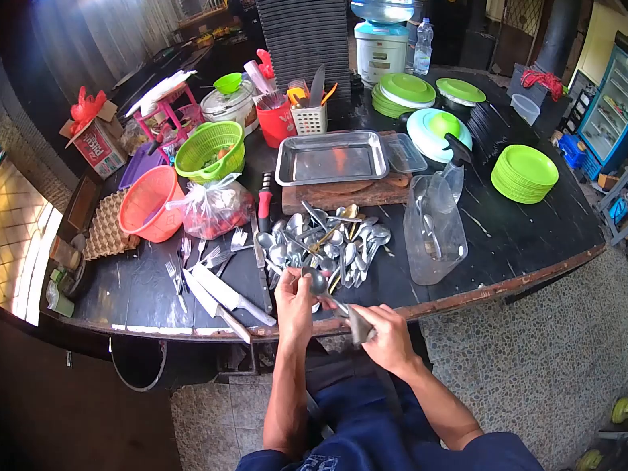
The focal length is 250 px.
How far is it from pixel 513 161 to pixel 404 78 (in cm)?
52.7

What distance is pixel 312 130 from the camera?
777mm

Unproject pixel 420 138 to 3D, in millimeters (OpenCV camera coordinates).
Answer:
(342, -319, 709)

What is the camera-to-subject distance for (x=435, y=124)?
66.2cm

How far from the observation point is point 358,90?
93.0 centimetres

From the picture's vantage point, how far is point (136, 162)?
954 mm

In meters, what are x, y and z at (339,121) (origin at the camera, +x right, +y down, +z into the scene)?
(0.090, -0.436, 0.869)

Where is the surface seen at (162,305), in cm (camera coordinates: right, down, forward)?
(-44.5, 20.2, 60.2)

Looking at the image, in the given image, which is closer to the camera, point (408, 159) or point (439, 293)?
point (439, 293)

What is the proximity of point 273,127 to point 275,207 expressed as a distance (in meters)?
0.28

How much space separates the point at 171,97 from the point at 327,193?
0.63 m

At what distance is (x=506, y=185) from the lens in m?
0.56

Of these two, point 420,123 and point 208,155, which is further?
point 208,155

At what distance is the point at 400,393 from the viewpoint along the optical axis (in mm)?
418

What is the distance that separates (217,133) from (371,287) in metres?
0.74

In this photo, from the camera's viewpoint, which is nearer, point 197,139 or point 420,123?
point 420,123

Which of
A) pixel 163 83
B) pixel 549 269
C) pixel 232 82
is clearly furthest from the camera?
pixel 232 82

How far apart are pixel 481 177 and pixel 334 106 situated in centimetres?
57.4

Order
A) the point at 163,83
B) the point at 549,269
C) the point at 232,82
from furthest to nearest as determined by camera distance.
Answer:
the point at 232,82, the point at 163,83, the point at 549,269

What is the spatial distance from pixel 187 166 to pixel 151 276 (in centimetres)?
39.7

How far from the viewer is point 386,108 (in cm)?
82.3

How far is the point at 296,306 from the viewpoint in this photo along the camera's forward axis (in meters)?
0.37

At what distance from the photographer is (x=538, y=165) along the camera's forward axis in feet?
1.59
